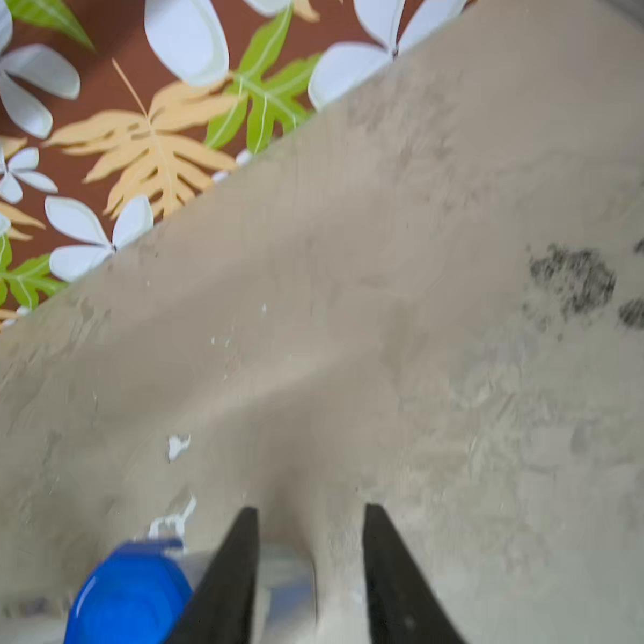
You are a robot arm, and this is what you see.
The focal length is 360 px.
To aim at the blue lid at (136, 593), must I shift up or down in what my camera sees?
It has to go down to point at the blue lid at (136, 593).
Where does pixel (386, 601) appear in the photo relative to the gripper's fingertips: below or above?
In the photo, pixel (386, 601) is below the gripper's fingertips.
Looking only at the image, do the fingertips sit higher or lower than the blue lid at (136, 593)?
The fingertips are higher in the image.
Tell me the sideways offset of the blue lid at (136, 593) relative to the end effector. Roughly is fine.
3 in left, roughly.
